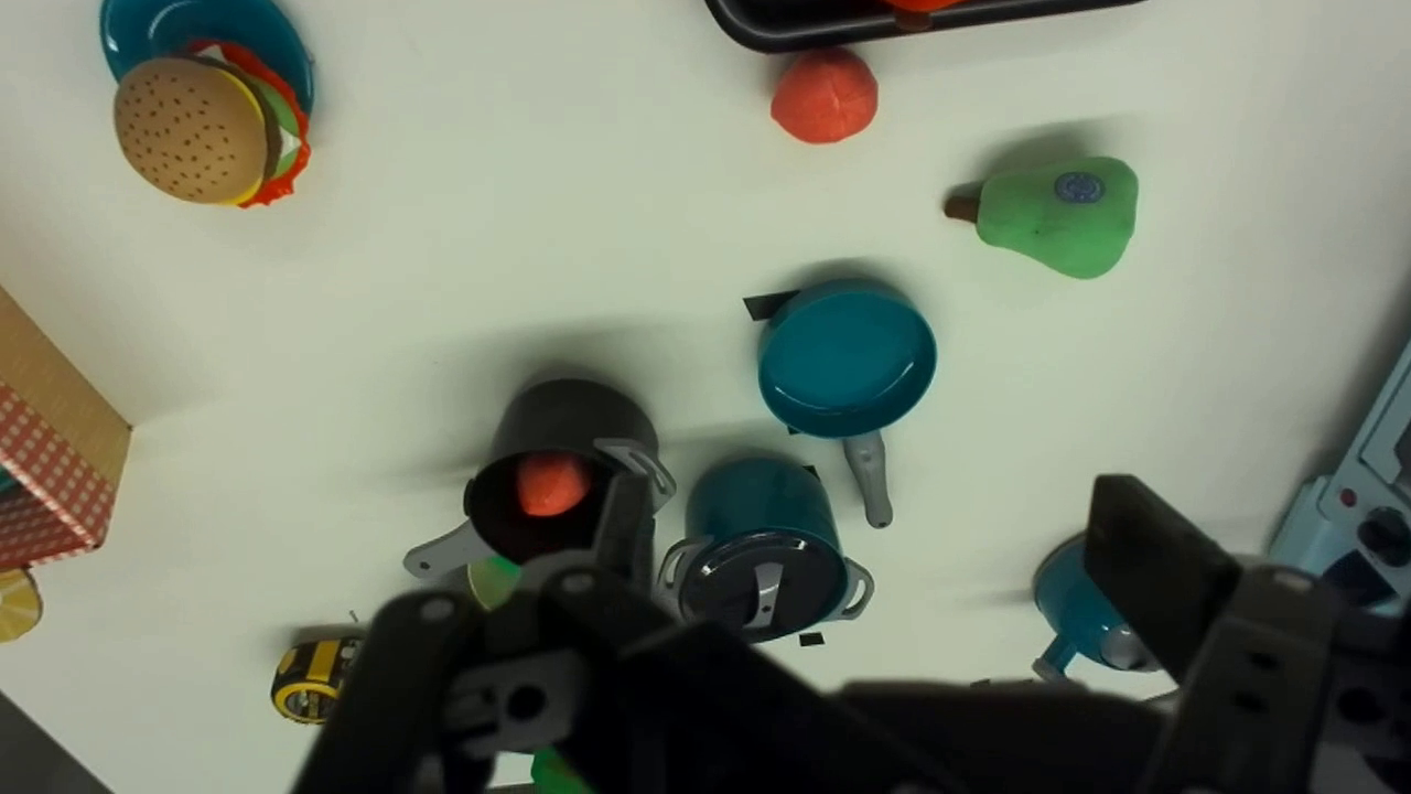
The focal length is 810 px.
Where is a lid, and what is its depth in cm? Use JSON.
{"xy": [762, 582], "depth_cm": 52.4}
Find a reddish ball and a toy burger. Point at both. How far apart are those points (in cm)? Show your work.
Reddish ball: pixel (825, 95), depth ≈ 39.2 cm
Toy burger: pixel (207, 117), depth ≈ 37.2 cm
Difference in the image plane ≈ 28.7 cm
Depth difference = 39.2 - 37.2 = 2.0 cm
Total distance = √(difference in the image plane² + depth difference²) = √(28.7² + 2.0²) = 28.8 cm
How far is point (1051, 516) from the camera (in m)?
0.636
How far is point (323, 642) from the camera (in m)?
0.664
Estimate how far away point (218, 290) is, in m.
0.491
